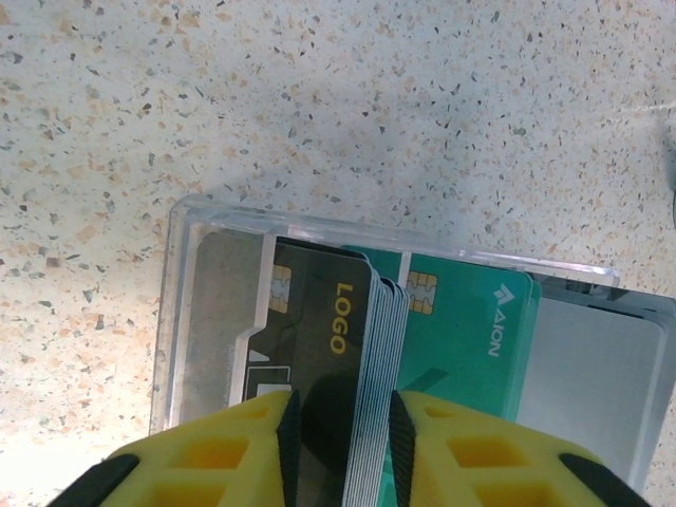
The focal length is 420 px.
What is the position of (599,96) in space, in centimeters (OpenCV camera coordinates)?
(12.5, -7.8, 19.7)

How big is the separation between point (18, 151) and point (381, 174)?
11.0 cm

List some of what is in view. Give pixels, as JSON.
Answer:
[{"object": "dark card", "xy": [318, 316]}, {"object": "clear slotted box", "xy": [174, 316]}, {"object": "teal card", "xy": [466, 338]}]

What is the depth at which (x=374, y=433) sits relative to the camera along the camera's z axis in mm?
95

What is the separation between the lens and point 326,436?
9.4 centimetres

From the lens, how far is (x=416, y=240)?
16.3cm

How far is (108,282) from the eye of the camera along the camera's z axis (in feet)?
0.393

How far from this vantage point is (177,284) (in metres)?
0.128

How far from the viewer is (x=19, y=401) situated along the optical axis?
115 mm

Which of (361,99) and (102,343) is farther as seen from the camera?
(361,99)

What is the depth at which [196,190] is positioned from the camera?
0.415ft

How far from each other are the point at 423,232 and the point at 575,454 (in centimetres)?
10.9

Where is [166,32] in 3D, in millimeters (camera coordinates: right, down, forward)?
(-49, -64, 117)

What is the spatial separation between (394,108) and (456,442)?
118 millimetres

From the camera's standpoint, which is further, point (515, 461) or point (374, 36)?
point (374, 36)

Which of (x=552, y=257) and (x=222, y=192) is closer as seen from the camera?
(x=222, y=192)

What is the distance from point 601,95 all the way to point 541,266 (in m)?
0.088

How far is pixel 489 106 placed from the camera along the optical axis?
17.0 cm
